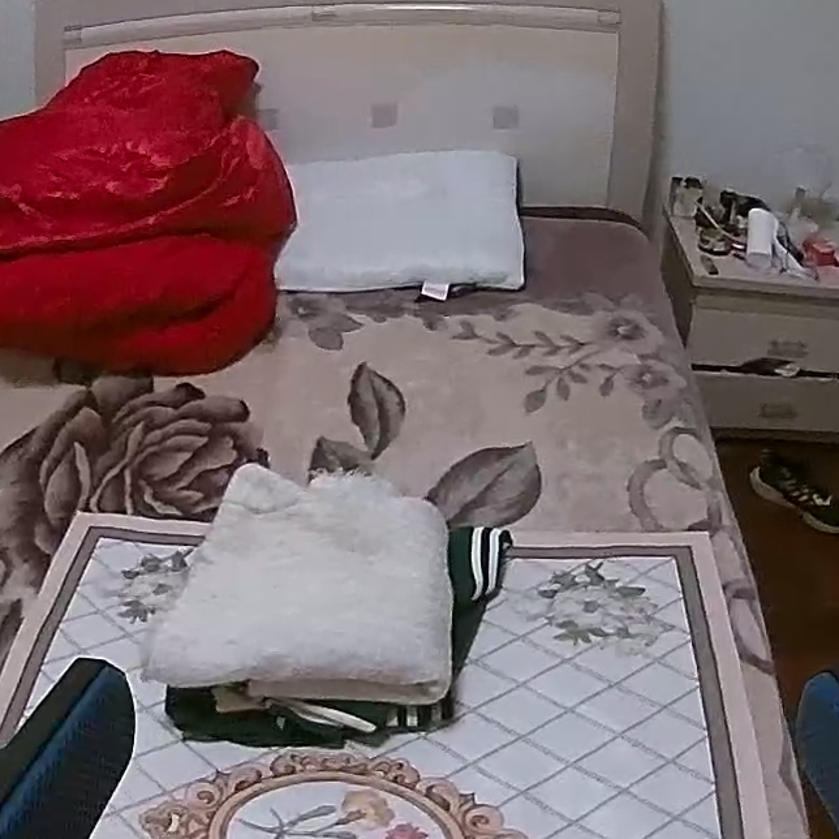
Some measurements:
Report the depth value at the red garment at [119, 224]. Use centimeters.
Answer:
109.7 centimeters
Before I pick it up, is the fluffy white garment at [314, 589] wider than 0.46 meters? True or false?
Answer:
false
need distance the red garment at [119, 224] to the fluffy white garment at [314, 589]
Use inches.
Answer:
28.2 inches
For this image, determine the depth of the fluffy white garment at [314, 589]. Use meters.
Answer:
0.742 meters
